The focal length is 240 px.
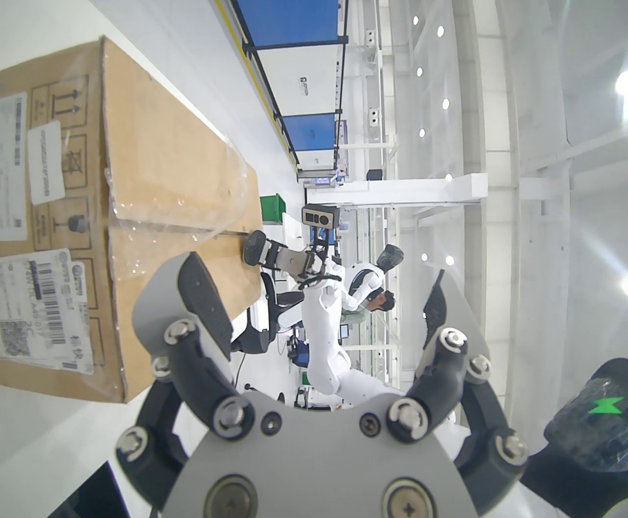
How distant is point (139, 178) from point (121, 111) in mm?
44

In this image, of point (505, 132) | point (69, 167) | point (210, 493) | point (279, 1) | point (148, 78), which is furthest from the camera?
point (505, 132)

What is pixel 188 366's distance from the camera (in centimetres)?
6.8

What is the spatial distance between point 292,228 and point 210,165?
1.721m

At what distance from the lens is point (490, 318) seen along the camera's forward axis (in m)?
4.772

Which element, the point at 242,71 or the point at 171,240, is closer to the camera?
the point at 171,240

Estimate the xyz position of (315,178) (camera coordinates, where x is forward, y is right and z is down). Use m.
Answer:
(6.367, -0.136, -2.198)

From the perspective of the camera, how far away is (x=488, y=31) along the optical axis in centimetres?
404.9

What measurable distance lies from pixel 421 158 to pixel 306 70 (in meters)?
4.230

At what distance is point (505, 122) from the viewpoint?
14.168ft

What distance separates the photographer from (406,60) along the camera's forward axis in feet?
18.455

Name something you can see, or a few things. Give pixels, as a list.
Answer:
- box [54, 221]

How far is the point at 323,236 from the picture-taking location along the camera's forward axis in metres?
0.445

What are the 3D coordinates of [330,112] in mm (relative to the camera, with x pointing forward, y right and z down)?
(3680, 148, -2342)

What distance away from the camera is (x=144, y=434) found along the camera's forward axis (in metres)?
0.063

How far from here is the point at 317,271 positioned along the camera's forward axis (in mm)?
399

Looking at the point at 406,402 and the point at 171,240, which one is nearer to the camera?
the point at 406,402

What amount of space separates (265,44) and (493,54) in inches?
180.77
